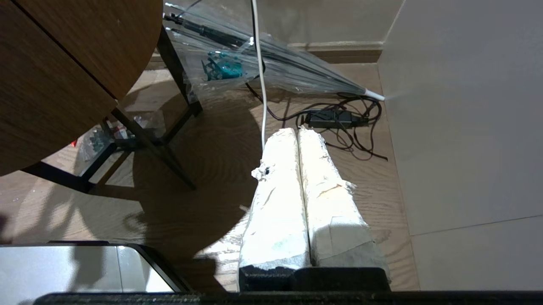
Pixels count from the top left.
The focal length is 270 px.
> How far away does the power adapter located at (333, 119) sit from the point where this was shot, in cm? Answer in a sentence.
The power adapter located at (333, 119) appears at a camera distance of 74.7 cm.
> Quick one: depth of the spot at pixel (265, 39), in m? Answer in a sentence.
The depth of the spot at pixel (265, 39) is 0.674 m.
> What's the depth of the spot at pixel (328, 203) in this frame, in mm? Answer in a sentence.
From where the picture was taken, the spot at pixel (328, 203) is about 82 mm away.
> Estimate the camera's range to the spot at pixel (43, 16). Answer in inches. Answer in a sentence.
The distance from the camera to the spot at pixel (43, 16) is 7.6 in.
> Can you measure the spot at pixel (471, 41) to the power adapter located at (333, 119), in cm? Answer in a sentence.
The real-world distance between the spot at pixel (471, 41) and the power adapter located at (333, 119) is approximately 36.3 cm.
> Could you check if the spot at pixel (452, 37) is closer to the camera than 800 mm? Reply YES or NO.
YES.
